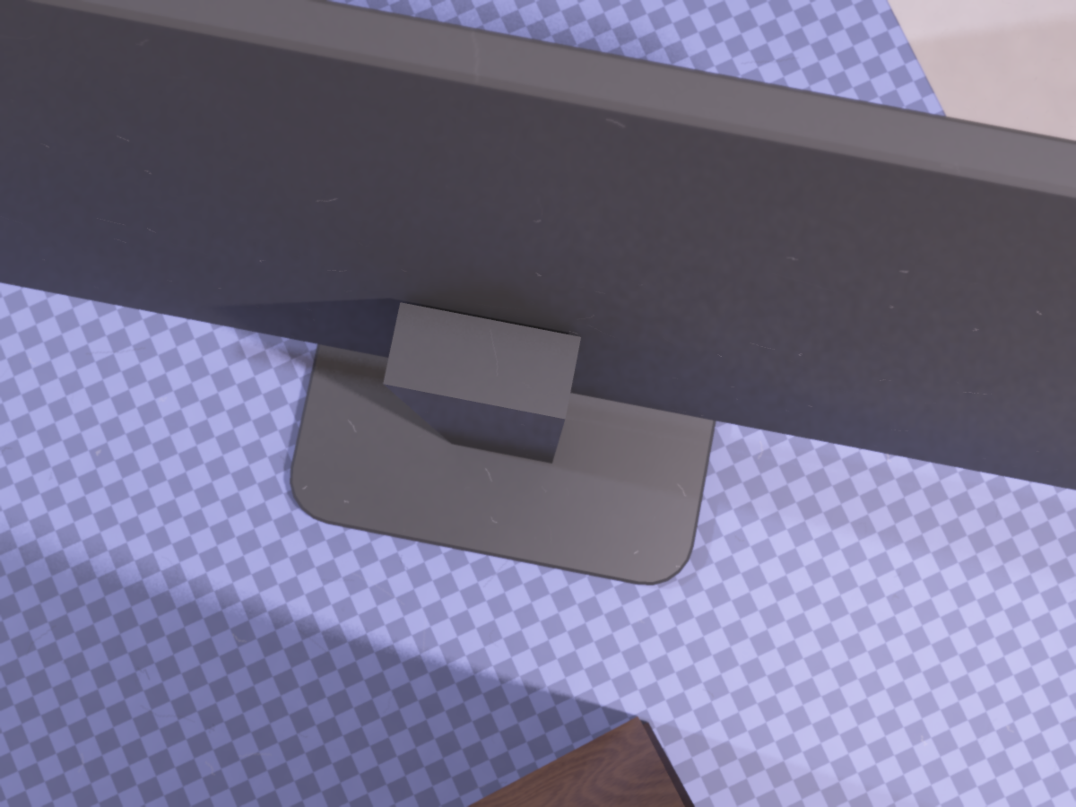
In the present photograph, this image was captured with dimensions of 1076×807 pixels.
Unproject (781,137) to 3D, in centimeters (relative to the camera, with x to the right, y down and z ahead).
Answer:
(3.3, -3.6, 15.4)

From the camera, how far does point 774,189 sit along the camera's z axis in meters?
0.174

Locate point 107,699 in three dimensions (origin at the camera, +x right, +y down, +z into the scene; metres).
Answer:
(-0.229, 0.158, 0.597)

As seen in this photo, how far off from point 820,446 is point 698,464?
0.069m

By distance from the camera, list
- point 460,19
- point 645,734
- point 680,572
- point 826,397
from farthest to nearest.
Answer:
point 460,19 > point 680,572 > point 645,734 > point 826,397

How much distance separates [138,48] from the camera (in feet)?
0.546

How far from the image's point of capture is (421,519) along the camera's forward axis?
23.51 inches

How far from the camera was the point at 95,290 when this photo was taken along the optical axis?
1.503 ft

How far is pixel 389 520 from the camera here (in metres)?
0.597

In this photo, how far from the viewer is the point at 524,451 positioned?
0.537 meters

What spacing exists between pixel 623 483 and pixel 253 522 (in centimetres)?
20.1

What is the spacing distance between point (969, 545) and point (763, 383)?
0.302 meters

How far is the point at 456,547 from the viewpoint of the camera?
596 millimetres

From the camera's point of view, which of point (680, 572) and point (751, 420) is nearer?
point (751, 420)

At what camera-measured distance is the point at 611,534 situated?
59.6 centimetres

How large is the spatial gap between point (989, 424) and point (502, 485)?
0.963 feet

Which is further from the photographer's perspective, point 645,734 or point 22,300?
point 22,300
